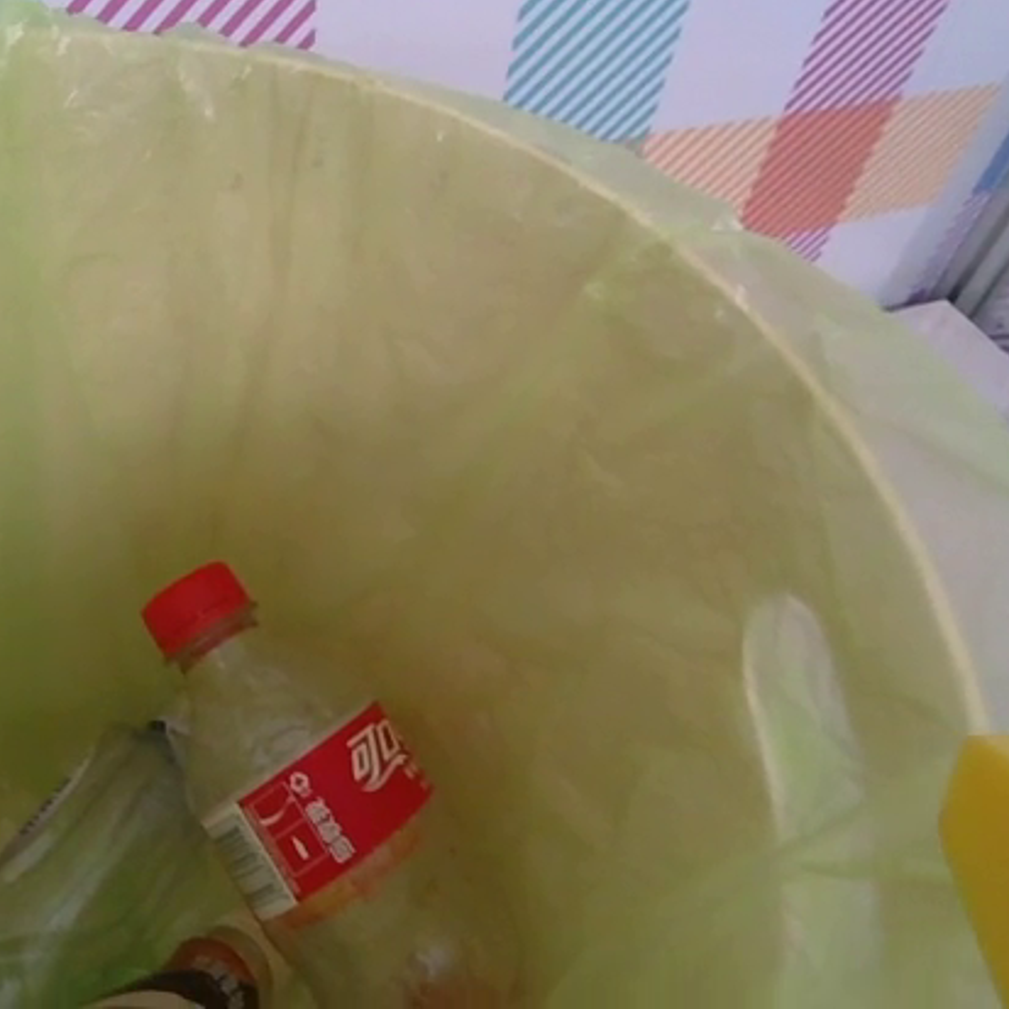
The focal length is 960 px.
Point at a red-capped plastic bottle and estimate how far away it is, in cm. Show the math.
Position in the image: (309, 790)
Endpoints: (221, 854), (411, 759)
Size in pixels = √((411 − 221)² + (854 − 759)²) = 212 px
Real size ≈ 5.7 cm
Depth = focal length × real size / size in pixels = 960 × 5.7 / 212 = 25.8 cm
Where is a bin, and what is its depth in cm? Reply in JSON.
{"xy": [74, 311], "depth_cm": 24.3}
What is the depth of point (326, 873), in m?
0.251
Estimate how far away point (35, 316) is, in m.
0.241
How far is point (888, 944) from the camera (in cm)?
11.6
